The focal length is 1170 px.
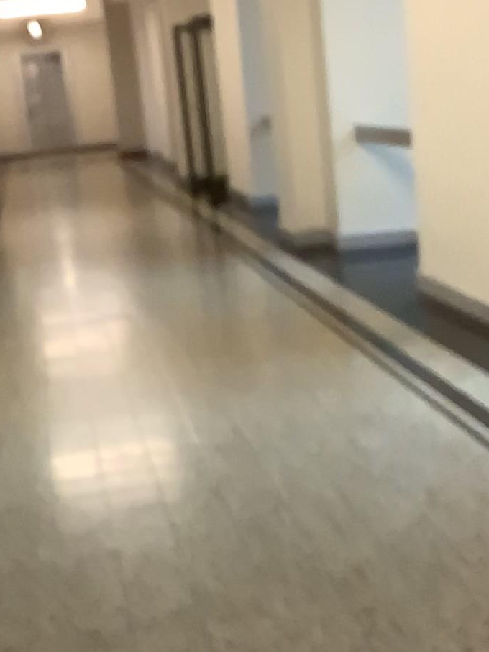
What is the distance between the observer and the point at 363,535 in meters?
3.68

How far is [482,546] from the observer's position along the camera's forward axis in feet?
11.6

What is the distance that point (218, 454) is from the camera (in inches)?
178

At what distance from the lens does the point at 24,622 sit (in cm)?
330

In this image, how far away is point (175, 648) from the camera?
3.07 metres

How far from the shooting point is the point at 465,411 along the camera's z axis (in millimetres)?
4759
